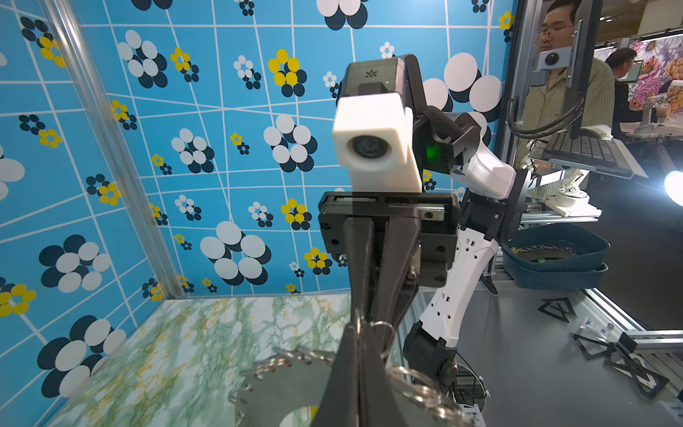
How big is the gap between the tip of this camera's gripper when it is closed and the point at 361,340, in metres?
0.015

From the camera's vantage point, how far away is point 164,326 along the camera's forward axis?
2.148 feet

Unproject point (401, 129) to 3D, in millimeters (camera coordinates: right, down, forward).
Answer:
(22, -31, 114)

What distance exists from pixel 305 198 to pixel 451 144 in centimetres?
51.2

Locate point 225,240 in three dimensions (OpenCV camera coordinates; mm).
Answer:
(-409, 121, 741)

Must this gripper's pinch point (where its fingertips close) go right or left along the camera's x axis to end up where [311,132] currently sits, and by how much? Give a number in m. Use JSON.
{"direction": "left", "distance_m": 0.115}

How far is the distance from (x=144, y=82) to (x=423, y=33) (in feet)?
2.204

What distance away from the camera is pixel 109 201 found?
2.011 feet

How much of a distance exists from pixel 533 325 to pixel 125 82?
1151mm

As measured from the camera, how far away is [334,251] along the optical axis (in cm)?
19.8

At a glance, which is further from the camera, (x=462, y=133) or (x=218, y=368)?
(x=218, y=368)

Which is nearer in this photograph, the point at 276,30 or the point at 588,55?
the point at 588,55

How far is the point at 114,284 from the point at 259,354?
43.0 cm

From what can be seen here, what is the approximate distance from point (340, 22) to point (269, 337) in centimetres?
73.1

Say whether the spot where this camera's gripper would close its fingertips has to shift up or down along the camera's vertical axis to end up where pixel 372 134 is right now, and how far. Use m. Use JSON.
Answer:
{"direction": "up", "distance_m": 0.078}

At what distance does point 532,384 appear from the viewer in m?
0.483

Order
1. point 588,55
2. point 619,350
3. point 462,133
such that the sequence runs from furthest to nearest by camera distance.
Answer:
point 619,350
point 588,55
point 462,133

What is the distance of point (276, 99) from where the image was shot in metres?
0.592

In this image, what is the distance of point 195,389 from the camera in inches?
19.99

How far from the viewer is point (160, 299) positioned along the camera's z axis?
753 millimetres

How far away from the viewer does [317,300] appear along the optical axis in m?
0.715

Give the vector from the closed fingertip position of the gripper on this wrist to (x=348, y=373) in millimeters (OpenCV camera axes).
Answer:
(-2, -4, -27)

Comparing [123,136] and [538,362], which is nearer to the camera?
[538,362]

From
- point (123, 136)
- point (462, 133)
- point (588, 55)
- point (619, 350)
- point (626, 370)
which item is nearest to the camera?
point (462, 133)

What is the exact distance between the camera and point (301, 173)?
0.665 meters

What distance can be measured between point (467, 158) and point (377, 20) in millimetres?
430

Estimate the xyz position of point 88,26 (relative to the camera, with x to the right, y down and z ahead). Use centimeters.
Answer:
(-60.4, -35.8, 53.4)
